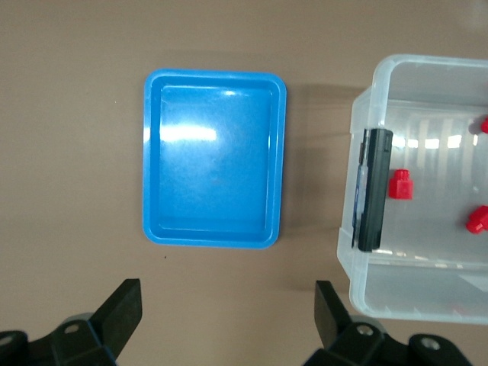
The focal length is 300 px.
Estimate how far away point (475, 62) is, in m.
0.391
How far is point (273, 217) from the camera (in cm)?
56.7
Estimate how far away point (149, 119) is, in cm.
55.1
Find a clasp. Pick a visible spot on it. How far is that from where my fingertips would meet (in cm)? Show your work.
Where the fingertips would meet: at (227, 298), depth: about 16.4 cm
Clasp: at (374, 190), depth: about 41.8 cm
Forward = object depth - fingertip depth = 41.8 - 16.4 = 25.4 cm
Right of the fingertips: about 19.1 cm
Down from the fingertips: about -5.7 cm
Straight-line distance = sqrt(forward^2 + right^2 + down^2) = sqrt(25.4^2 + 19.1^2 + (-5.7)^2) = 32.3 cm
